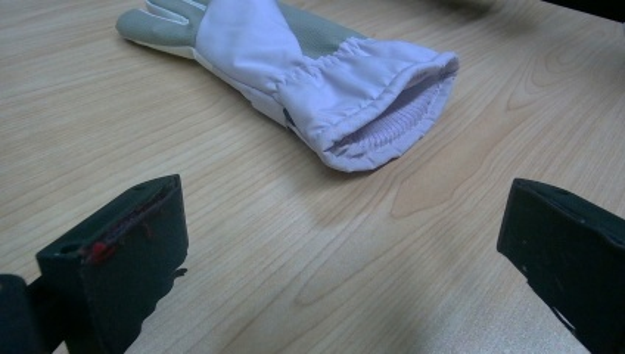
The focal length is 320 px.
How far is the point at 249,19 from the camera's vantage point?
19.5 cm

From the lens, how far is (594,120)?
0.667ft

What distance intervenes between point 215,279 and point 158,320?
0.023m

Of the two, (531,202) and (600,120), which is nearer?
(531,202)

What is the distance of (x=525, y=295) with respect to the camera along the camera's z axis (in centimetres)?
12.2

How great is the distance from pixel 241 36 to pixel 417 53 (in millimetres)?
103

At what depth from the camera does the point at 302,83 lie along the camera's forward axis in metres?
0.164

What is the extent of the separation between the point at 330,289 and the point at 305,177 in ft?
0.192

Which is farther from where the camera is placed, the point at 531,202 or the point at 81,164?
the point at 81,164

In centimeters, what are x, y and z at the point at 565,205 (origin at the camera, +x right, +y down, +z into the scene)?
(5.6, 0.6, 6.9)

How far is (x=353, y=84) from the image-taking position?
16.2 centimetres

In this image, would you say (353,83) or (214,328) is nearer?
(214,328)

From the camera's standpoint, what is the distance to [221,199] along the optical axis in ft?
0.487

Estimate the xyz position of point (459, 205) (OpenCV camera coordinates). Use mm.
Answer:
(71, 14, 152)

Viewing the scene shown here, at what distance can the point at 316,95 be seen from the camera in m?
0.159

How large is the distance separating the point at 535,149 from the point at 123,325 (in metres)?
0.209

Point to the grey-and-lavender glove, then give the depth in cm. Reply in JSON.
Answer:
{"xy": [317, 67], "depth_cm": 17.4}

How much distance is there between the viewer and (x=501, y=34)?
0.289 m
